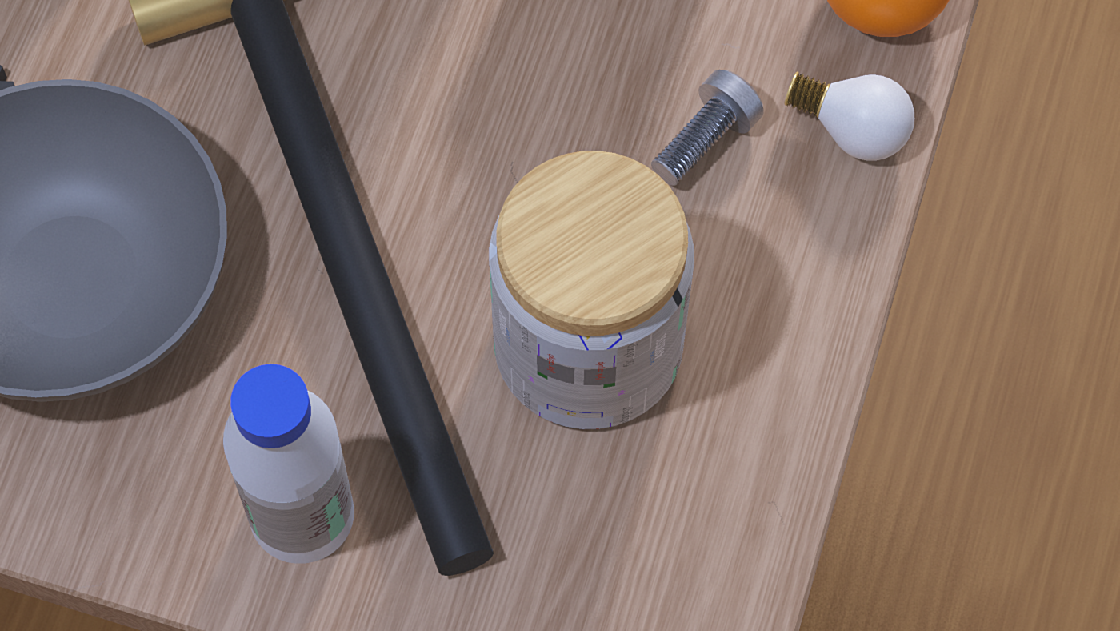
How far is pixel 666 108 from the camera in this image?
1.185 metres

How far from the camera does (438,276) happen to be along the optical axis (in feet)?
3.778

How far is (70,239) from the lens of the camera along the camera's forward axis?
1.154 meters

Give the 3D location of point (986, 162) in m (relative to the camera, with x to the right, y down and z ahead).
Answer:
(0.362, -0.130, 2.167)

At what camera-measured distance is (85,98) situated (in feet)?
3.739

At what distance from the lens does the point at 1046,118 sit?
2.183m

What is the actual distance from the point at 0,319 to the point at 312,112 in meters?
0.168

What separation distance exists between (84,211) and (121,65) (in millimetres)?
79

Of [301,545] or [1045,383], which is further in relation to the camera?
[1045,383]

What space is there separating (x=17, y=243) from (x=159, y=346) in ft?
0.303

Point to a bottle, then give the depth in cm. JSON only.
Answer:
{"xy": [288, 465], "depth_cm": 100.0}

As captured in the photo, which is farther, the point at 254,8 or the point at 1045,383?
the point at 1045,383

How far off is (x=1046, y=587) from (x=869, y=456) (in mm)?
175

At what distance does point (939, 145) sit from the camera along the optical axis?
2.173 meters

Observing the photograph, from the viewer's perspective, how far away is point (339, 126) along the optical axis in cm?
118.1

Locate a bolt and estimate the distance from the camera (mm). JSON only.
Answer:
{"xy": [710, 123], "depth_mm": 1158}

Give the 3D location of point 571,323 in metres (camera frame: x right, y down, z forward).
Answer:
(0.005, 0.003, 1.017)

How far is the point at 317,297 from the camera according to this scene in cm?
114.7

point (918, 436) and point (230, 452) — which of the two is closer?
point (230, 452)
